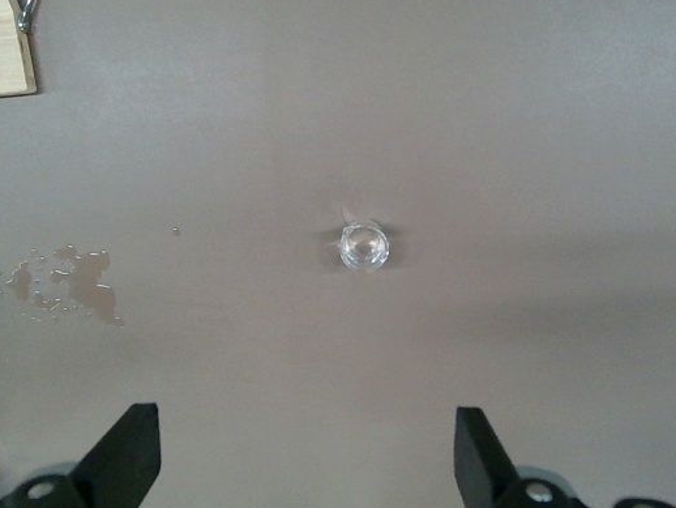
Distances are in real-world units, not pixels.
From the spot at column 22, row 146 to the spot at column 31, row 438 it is 35.9 centimetres.
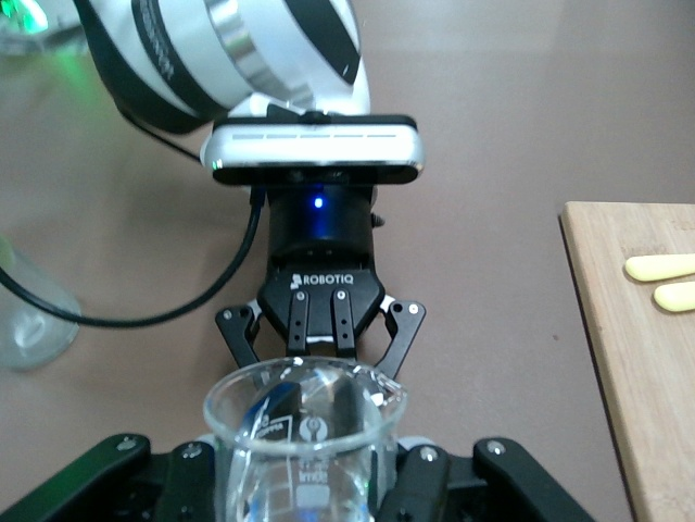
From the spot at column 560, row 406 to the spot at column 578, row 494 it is 5.6 centimetres.
